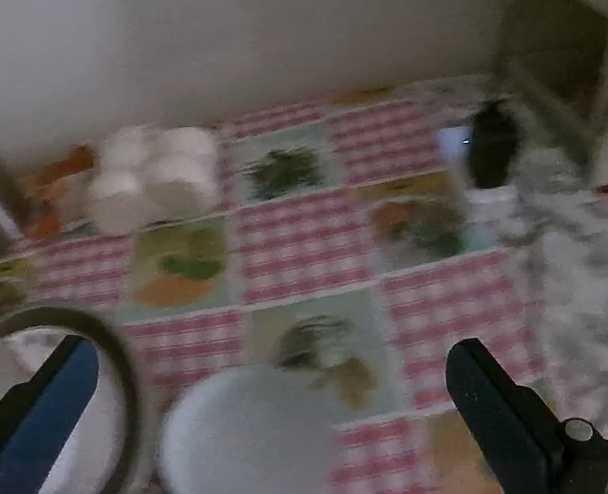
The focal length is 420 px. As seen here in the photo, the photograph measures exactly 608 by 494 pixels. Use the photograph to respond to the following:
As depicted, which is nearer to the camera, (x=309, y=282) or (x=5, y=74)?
(x=309, y=282)

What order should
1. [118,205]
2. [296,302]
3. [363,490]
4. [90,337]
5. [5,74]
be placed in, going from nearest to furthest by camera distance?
[363,490]
[90,337]
[296,302]
[118,205]
[5,74]

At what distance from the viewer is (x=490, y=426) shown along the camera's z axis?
0.084 meters

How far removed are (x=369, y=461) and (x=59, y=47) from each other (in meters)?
0.606

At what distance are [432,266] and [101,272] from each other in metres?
0.338

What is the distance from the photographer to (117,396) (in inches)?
10.87

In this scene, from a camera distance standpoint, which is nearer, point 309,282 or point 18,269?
point 309,282

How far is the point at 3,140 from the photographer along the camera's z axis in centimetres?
54.2

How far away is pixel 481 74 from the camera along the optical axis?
56.6 cm

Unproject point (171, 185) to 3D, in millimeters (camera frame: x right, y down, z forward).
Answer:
(-132, -61, 402)

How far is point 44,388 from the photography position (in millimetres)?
79

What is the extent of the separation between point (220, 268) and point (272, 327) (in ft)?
0.279

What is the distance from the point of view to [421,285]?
36.1 centimetres

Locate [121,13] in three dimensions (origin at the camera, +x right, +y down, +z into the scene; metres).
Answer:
(-0.235, -0.304, 0.450)

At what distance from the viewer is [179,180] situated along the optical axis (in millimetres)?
400

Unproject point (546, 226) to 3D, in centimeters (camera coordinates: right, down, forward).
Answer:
(24.8, -1.7, 37.7)

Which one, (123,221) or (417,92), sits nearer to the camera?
(123,221)

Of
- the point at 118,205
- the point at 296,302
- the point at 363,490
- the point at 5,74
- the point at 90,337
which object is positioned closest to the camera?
the point at 363,490

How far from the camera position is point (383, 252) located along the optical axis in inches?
15.24

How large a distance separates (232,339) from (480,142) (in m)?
0.278

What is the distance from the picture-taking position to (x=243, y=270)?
397mm

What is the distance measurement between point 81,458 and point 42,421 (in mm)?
231

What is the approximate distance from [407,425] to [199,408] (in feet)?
0.501
